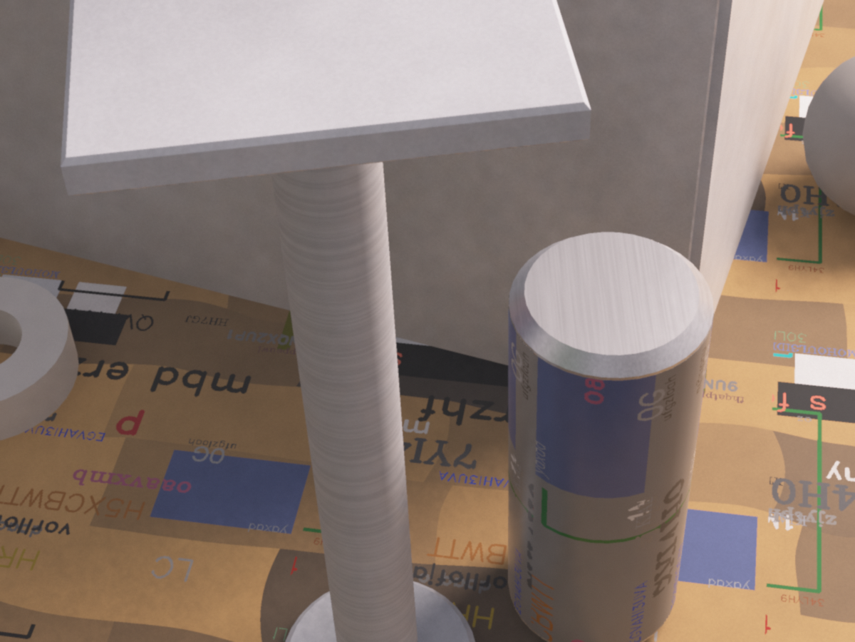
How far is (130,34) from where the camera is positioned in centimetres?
27.4

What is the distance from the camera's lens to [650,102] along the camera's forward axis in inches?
18.40

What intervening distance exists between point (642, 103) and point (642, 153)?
1.9 cm

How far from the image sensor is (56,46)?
54.3cm

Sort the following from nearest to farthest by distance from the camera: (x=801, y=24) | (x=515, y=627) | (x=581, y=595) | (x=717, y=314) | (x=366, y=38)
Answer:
1. (x=366, y=38)
2. (x=581, y=595)
3. (x=515, y=627)
4. (x=717, y=314)
5. (x=801, y=24)

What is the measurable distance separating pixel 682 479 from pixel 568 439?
44mm

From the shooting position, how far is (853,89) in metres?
0.581

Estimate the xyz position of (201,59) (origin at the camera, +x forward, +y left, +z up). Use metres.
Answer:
(0.268, 0.038, 0.044)

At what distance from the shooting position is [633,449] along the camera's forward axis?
41.4cm

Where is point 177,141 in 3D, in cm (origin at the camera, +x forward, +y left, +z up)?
(25.3, 4.0, 2.9)

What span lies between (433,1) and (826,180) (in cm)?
35.2

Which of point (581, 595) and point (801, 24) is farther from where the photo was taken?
point (801, 24)

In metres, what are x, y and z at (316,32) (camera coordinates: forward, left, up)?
(0.272, 0.019, 0.050)

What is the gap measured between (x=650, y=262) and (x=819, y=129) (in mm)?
204

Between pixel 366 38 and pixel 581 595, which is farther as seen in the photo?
pixel 581 595

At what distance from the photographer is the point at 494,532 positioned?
20.53 inches

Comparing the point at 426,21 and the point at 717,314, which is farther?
the point at 717,314

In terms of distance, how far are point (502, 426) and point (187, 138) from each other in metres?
0.313

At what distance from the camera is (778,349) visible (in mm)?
574

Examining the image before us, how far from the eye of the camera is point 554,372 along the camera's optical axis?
0.399m

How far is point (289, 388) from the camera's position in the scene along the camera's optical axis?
1.867 ft

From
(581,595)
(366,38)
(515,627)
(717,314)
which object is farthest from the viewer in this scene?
(717,314)

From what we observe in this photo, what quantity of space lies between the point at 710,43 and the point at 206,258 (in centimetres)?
22.7
